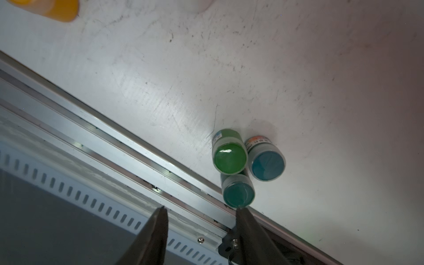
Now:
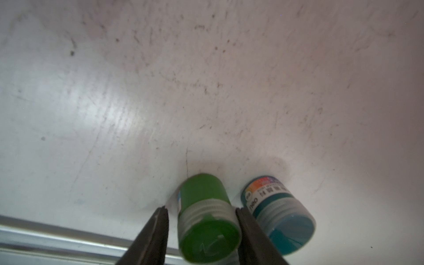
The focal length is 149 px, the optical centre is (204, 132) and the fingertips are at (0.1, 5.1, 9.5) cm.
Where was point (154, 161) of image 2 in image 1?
[197, 107]
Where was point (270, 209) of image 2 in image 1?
[258, 147]
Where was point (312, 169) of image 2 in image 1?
[302, 138]
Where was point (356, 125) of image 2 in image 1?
[340, 110]
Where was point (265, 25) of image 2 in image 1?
[274, 34]
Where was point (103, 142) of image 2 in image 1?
[173, 90]
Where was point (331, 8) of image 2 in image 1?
[320, 26]
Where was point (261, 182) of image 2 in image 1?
[257, 137]
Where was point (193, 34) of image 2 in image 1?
[231, 36]
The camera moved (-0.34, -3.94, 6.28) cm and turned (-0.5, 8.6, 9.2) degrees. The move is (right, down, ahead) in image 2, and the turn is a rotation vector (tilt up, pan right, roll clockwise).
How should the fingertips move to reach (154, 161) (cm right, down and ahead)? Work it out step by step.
Same point in image 1: (197, 107)
Lens distortion: small, but non-square pixels can throw off triangulation
Estimated depth ~ 9.3 cm
Right of the camera = (x - centre x) * depth / focal length = (154 - 204) * 9.3 / 149 = -3.1 cm
Down from the camera = (y - centre y) * depth / focal length = (161 - 132) * 9.3 / 149 = 1.8 cm
From the fingertips = (right, down, depth) - fingertips = (-3.1, 1.8, 9.3) - (0.1, 5.1, 9.5) = (-3.2, -3.3, -0.2) cm
Between the fingers? no
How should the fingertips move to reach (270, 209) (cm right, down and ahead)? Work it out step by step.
Same point in image 1: (258, 147)
Lens distortion: small
With the camera's turn undone = (258, 147) rotated by (0.5, -8.6, -9.2) degrees = (235, 138)
Parallax in y = 138 - 209 = -71 px
Pixels from centre = 138 - 132 = 6 px
Depth = (focal length * move down - pixels from centre * move ahead) / parallax = (149 * (-3.94) - 6 * 6.28) / (-71) = (-587.06 - 37.68) / (-71) = -624.74 / (-71) = 8.8 cm
Right of the camera ~ 3.9 cm
Down from the camera ~ 4.3 cm
From the fingertips = (right, down, depth) - fingertips = (3.9, 4.3, 8.8) - (0.1, 5.1, 9.5) = (3.8, -0.8, -0.7) cm
Between the fingers? maybe
